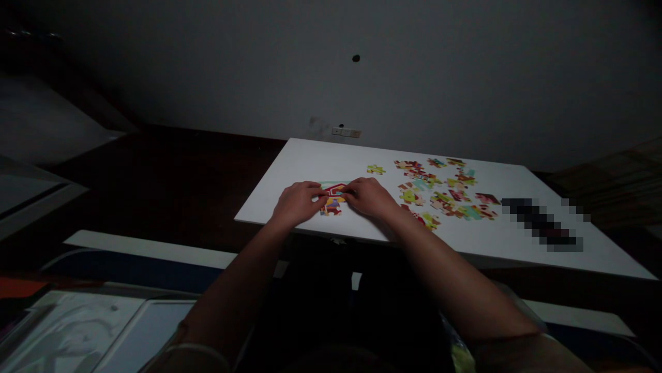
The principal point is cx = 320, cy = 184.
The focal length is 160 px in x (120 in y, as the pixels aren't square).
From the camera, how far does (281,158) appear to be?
535mm

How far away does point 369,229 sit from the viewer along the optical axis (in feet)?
1.18

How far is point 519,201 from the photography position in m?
0.43

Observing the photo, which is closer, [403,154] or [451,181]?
[451,181]

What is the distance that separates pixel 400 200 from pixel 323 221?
223 mm

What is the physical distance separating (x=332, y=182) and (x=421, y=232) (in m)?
0.26

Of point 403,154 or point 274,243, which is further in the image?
point 403,154

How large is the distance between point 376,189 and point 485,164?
544 mm

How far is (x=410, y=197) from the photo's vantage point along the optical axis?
1.441 ft

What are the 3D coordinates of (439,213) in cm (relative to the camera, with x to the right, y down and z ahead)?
(30.3, 9.8, 40.6)

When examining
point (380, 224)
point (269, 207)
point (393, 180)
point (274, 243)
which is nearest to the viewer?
point (274, 243)

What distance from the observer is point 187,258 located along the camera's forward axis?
0.54m

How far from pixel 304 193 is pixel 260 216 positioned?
124mm

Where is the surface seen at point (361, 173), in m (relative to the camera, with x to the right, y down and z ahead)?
(0.128, -0.047, 0.502)

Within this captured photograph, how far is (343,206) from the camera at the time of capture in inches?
15.72

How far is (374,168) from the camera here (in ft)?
1.71

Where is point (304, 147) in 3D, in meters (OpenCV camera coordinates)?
(-0.060, -0.180, 0.590)

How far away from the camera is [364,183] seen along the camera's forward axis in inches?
14.28

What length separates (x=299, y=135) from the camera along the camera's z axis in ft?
4.79

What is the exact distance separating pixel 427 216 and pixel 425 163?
11.23 inches

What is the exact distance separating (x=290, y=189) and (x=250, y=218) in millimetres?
125

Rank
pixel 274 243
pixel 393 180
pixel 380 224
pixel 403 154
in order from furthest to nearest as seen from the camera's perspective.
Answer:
pixel 403 154 → pixel 393 180 → pixel 380 224 → pixel 274 243

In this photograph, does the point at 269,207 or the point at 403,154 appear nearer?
the point at 269,207
